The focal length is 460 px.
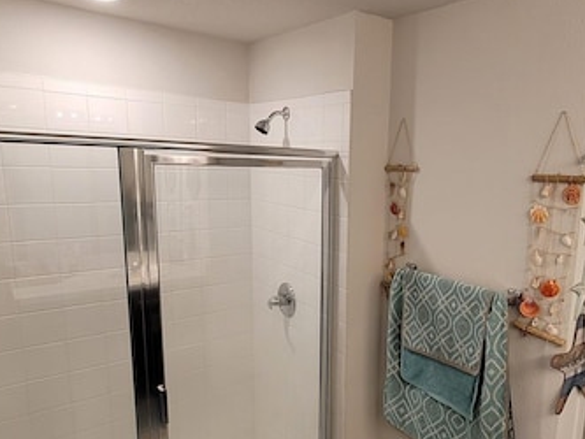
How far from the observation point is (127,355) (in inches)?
90.5

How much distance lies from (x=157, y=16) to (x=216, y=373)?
63.1 inches

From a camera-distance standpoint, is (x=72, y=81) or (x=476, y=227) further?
(x=72, y=81)

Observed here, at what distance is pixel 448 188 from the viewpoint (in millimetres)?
1590

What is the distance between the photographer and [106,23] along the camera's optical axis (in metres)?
2.17

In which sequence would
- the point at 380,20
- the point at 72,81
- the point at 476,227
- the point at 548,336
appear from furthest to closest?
1. the point at 72,81
2. the point at 380,20
3. the point at 476,227
4. the point at 548,336

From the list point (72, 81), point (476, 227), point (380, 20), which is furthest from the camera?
point (72, 81)

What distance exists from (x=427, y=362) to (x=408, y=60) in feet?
3.76

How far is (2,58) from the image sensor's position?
6.60 feet

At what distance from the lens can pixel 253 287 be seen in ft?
8.05

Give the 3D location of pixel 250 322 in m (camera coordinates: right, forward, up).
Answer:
(-0.18, 2.46, -0.54)

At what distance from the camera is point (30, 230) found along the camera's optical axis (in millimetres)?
2088

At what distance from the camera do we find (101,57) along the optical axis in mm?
2182

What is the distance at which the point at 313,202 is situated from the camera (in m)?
1.97

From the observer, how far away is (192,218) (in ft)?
6.96

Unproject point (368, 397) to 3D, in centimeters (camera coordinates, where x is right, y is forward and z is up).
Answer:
(35, 197, -79)

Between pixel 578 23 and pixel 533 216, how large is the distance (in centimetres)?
56

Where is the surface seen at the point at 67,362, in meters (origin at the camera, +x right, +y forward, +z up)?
(-0.91, 2.20, -0.62)

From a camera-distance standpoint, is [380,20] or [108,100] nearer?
[380,20]

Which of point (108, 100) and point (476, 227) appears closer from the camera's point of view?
point (476, 227)

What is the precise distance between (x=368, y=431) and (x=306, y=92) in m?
1.52

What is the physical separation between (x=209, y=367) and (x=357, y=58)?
1564mm

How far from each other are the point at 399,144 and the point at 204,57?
110 centimetres
